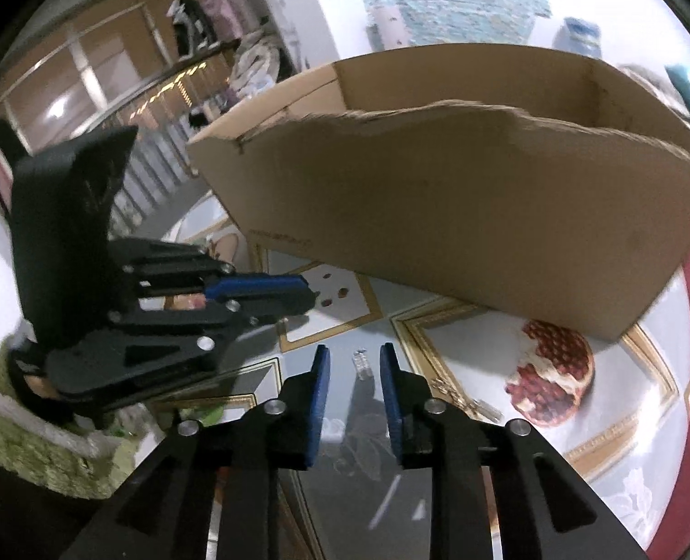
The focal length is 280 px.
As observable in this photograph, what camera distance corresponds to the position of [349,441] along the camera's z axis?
0.119m

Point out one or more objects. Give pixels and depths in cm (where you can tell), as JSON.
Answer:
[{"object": "gold chain", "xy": [457, 394]}, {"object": "small silver clasp", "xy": [361, 362], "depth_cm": 14.4}]

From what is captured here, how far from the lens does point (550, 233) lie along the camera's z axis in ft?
0.258

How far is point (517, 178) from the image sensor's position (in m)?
0.072

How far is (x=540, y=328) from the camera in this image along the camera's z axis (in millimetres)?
119

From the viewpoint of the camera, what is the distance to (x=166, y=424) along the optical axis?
0.516 feet

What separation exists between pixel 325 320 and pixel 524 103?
27.4 cm

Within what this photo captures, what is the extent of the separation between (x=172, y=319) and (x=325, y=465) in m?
0.101

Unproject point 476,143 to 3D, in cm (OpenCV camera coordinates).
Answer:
(4.0, -4.3, 7.1)

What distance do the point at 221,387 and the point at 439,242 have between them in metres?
0.160

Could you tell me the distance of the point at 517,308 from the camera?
12.3 cm

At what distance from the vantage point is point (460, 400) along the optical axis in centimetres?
11.4

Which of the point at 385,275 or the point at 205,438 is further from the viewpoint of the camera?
the point at 385,275

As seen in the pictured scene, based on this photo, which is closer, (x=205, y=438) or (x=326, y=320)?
(x=205, y=438)

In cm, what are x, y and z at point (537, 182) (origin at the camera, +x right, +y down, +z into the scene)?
(6.1, -3.2, 6.8)

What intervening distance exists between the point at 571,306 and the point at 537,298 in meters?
0.019

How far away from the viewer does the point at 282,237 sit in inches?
7.99
